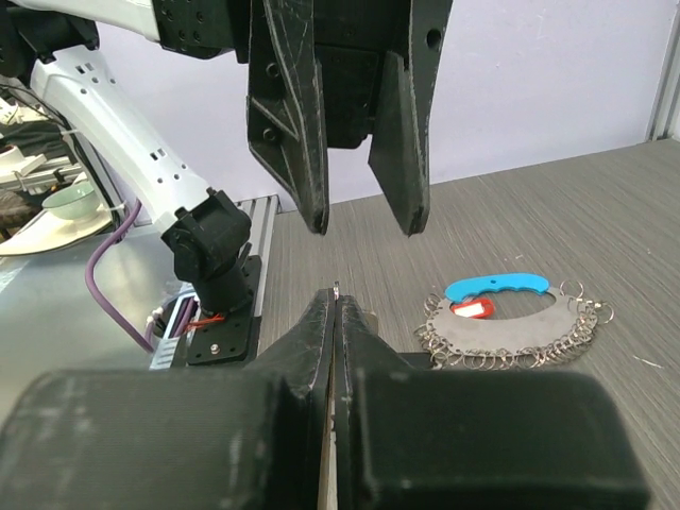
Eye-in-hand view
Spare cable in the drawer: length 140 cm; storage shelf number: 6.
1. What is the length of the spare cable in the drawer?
140 cm
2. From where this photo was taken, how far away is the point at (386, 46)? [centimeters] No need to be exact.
About 19 centimetres.
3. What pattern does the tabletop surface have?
Fine grey wood-like grain
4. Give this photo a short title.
Robot arms over a tabletop
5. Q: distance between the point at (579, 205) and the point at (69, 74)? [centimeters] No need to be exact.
About 64 centimetres.
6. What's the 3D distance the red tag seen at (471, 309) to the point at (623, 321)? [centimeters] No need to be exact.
About 15 centimetres.
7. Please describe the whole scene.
A black gripper points out over a grey table, with a second black gripper hanging down from above and a white and black robot arm mounted on the left. On the table is a flat grey curved piece with a blue handle and a row of metal rings along its edge, with a small red and white item beside it. A pale wall stands behind, and a bowl and some clutter can be seen at the far left.
